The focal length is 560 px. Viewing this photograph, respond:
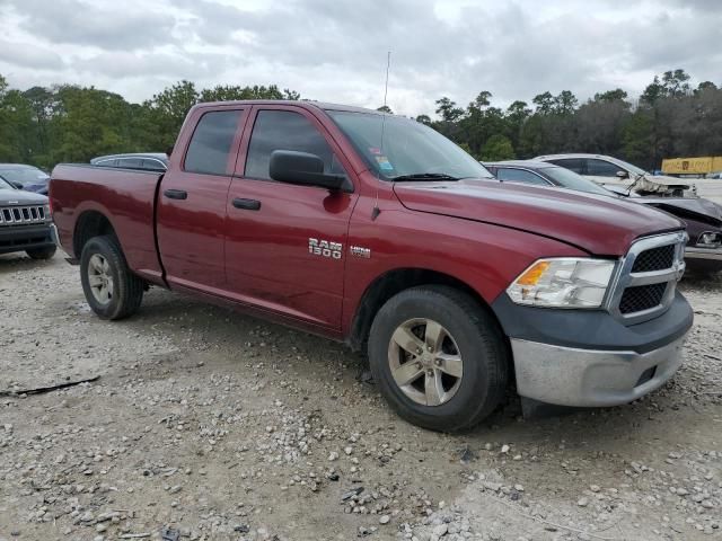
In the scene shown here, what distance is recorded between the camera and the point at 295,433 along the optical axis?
319 centimetres

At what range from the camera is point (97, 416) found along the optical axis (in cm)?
338

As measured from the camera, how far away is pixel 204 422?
332 cm

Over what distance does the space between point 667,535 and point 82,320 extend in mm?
4967

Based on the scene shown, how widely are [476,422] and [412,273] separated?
2.93 feet

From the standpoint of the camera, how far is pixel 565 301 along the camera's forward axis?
265 centimetres

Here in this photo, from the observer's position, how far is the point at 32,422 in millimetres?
3301

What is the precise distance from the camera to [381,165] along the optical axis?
3.48 metres

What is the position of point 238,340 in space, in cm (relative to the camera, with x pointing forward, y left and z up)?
(469, 102, -59)

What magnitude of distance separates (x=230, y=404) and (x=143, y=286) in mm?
2232

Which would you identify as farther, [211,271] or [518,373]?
[211,271]

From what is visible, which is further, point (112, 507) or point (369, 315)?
point (369, 315)

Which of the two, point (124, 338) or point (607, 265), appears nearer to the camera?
point (607, 265)

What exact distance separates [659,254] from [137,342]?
12.8 feet

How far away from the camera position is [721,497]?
2.60 meters

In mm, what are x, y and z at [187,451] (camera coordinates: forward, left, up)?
(3004, 925, -967)

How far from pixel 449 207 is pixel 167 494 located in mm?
1989

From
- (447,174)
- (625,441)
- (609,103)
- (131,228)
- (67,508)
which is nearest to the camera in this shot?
(67,508)

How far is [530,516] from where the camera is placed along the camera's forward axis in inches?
97.6

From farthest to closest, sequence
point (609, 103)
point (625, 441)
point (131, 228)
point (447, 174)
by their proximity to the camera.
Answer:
point (609, 103) → point (131, 228) → point (447, 174) → point (625, 441)

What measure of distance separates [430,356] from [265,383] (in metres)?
1.34

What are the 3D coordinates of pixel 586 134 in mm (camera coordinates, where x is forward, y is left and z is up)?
(75062, -30041, 18145)

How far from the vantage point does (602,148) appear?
74.5m
